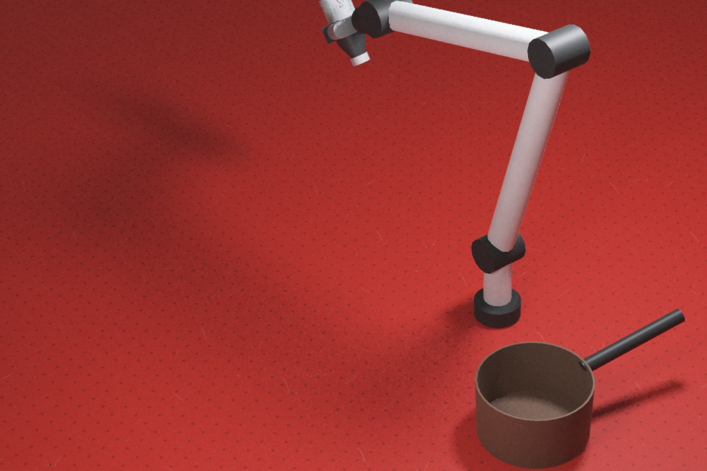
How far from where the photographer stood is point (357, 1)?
3.368 meters

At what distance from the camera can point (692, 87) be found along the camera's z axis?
302.4 cm

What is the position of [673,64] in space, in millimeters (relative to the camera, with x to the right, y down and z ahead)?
(638, -342, 3100)

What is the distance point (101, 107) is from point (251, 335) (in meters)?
0.786

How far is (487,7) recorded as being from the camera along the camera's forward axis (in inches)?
130.82

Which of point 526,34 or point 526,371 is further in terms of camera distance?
point 526,371

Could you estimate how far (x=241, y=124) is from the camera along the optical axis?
298.0 centimetres

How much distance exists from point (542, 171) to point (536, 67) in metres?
0.730

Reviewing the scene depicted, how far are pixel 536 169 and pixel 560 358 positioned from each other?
0.281 meters

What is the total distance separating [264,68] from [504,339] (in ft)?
3.173

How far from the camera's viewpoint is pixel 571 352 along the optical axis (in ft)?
7.411

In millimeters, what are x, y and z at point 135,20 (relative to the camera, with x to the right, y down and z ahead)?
(-469, -461, 3337)

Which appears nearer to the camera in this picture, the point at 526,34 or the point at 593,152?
the point at 526,34

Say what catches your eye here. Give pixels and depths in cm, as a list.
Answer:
- bottle (352,40): 252.2 cm

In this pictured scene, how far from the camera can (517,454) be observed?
2194mm

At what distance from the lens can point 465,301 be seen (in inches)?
99.08

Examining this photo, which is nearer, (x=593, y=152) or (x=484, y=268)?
(x=484, y=268)

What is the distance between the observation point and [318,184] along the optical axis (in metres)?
2.805
